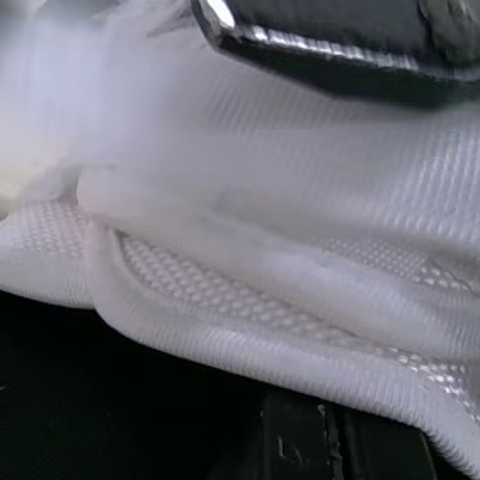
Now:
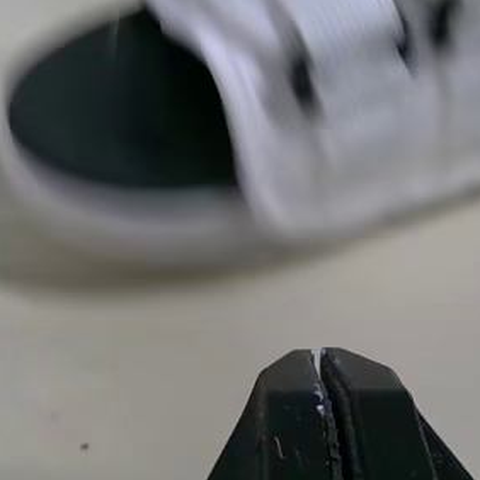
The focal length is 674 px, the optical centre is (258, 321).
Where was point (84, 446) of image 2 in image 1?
out of view
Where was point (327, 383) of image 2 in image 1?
on the gripper
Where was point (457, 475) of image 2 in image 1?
on the gripper
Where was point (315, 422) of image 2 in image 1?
on the gripper
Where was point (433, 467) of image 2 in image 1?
on the gripper
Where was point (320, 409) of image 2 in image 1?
on the gripper
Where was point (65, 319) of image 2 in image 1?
out of view
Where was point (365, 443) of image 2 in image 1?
on the gripper
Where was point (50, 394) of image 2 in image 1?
out of view
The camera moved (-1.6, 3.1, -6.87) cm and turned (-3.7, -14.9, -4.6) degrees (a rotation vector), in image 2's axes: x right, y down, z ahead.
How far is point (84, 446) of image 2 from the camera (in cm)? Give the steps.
Same point in image 1: out of view, so can't triangulate
Estimated depth ~ 14.1 cm
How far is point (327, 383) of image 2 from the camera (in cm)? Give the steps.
Same point in image 1: it moves with the camera, so can't triangulate
Estimated depth ~ 8.1 cm
